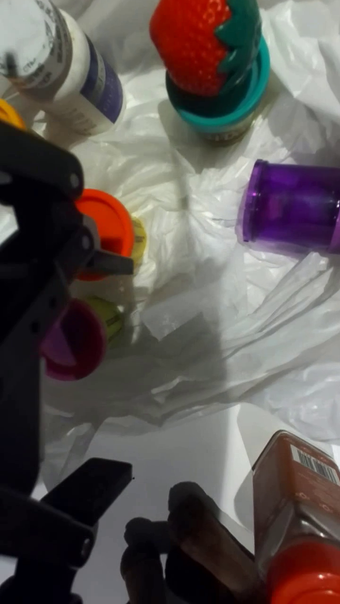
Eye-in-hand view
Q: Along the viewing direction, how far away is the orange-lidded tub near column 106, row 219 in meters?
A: Around 0.193 m
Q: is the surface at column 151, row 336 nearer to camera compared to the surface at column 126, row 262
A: No
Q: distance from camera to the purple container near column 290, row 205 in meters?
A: Around 0.182 m
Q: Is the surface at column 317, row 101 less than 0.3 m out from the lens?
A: Yes
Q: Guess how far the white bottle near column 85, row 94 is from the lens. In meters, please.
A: Around 0.189 m
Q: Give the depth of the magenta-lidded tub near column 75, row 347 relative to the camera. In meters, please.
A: Around 0.208 m
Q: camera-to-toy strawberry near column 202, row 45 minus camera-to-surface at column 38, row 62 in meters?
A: Around -0.022 m
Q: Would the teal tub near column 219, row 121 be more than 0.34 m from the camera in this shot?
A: No
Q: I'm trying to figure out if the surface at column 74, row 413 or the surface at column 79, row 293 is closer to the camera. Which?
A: The surface at column 74, row 413
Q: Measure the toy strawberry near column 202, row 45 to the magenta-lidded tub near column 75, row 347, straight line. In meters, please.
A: Around 0.162 m
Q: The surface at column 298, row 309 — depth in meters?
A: Around 0.191 m
